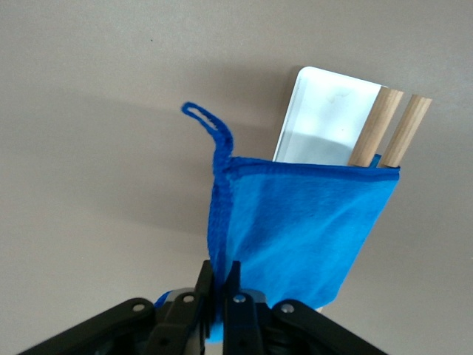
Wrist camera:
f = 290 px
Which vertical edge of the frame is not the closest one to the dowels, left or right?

left

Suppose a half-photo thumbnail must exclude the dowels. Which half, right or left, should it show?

left

